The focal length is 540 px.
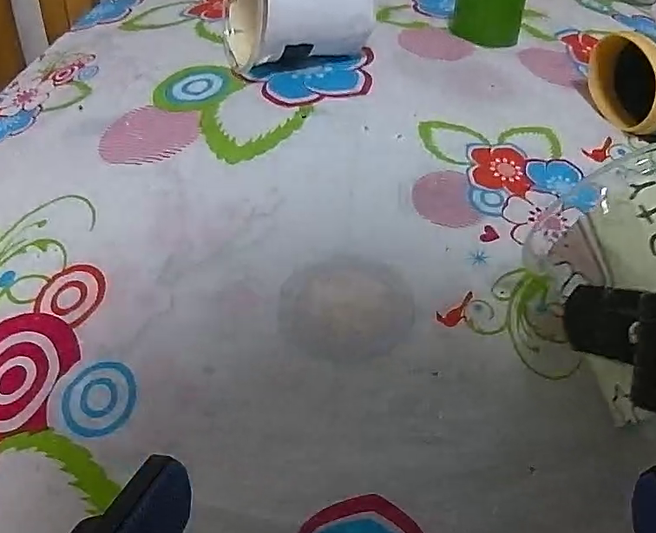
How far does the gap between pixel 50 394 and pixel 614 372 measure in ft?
0.607

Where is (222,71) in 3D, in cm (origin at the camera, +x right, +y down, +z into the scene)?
(-6.7, -11.8, 30.7)

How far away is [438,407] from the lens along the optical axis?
6.10 inches

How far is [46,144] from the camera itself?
260 millimetres

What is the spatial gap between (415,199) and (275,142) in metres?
0.075

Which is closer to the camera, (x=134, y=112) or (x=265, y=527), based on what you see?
(x=265, y=527)

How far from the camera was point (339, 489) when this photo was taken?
0.450ft

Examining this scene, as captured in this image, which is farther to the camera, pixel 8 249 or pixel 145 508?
pixel 8 249

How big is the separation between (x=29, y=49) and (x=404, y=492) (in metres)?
0.887

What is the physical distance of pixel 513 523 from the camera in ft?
0.418

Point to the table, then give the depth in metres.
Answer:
(265, 362), 0.167 metres

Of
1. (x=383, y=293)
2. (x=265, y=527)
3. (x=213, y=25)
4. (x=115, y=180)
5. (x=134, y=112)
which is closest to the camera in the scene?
(x=265, y=527)

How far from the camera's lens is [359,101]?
0.922 feet

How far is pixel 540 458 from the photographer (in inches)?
5.56

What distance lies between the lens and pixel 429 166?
0.785 ft

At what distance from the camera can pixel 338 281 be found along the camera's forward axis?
0.625 feet

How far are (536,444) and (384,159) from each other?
147mm

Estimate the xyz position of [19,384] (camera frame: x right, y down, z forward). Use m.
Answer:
(-0.108, 0.038, 0.159)
